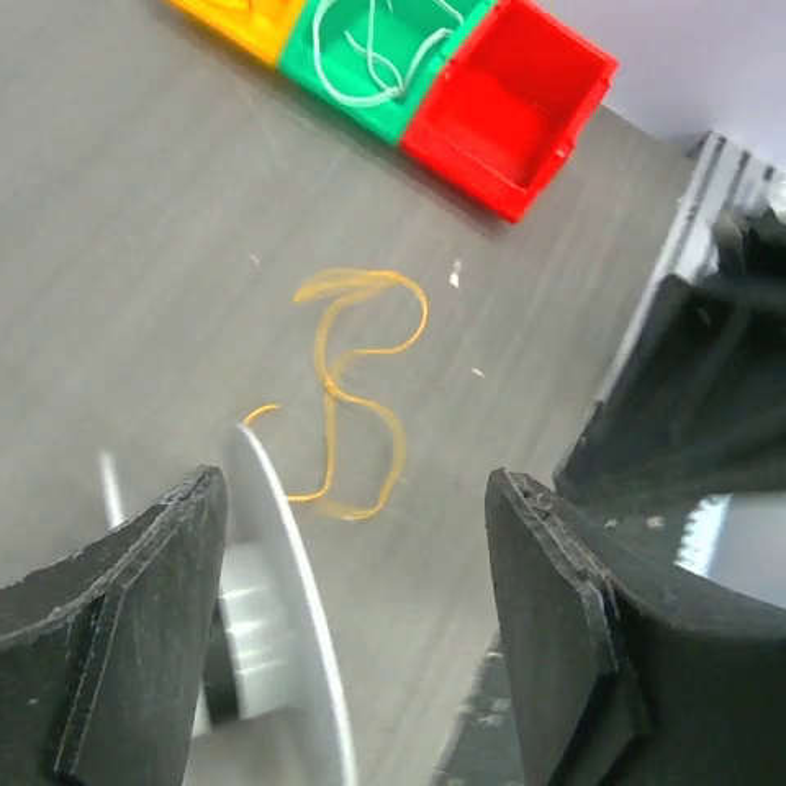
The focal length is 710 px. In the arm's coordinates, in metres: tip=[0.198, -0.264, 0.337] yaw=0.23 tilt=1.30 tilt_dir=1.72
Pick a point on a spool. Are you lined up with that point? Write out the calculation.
Spool: at (271, 675)
Going straight down, the gripper lands at: (255, 600)
Error right in the picture ~ 0.010 m
Error up in the picture ~ -0.031 m
Picture right, in the arm's axes = (cos(yaw), sin(yaw)) = (cos(0.23), sin(0.23)) = (0.974, 0.228)
Picture up, in the arm's axes = (-sin(yaw), cos(yaw)) = (-0.228, 0.974)
Move = error right * picture right + error up * picture up = 0.010 * (0.974, 0.228) + (-0.031) * (-0.228, 0.974) = (0.017, -0.028) m
New position = tip + move = (0.198, -0.264) + (0.017, -0.028) = (0.215, -0.292) m
Length of the move = sqrt(0.017**2 + (-0.028)**2) = 0.033 m
Lined up (within 0.02 m)? 0.033 >= 0.02, so no
